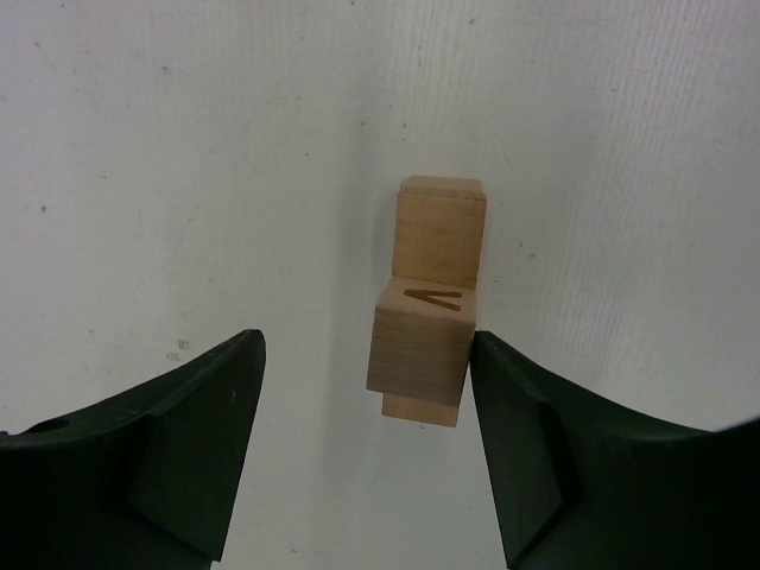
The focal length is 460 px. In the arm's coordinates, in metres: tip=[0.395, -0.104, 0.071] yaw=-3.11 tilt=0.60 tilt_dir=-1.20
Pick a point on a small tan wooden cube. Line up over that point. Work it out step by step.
Small tan wooden cube: at (423, 329)
Where the gripper would land: (363, 363)
Gap right in the picture ~ 0.019 m
Gap up in the picture ~ 0.013 m
Picture right, in the arm's axes = (cos(yaw), sin(yaw)) = (cos(-3.11), sin(-3.11)) = (-1.000, -0.032)
Picture up, in the arm's axes = (-sin(yaw), cos(yaw)) = (0.032, -1.000)
Move = gap right * picture right + gap up * picture up = 0.019 * (-1.000, -0.032) + 0.013 * (0.032, -1.000) = (-0.019, -0.014) m
New position = tip + move = (0.395, -0.104) + (-0.019, -0.014) = (0.376, -0.118) m
Length of the move = sqrt((-0.019)**2 + (-0.014)**2) = 0.024 m
Already lined up (within 0.02 m)? 0.024 >= 0.02, so no
